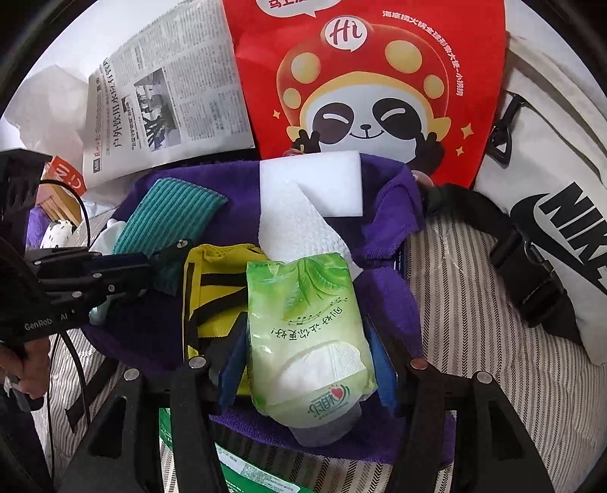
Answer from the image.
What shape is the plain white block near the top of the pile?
It looks like a rectangular block with flat sides.
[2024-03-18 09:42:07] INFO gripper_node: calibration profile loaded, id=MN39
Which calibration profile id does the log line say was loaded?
MN39
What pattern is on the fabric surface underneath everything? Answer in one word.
Striped
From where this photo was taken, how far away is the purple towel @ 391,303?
Roughly 11.9 cm
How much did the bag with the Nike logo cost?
I can't tell its price from the photo.
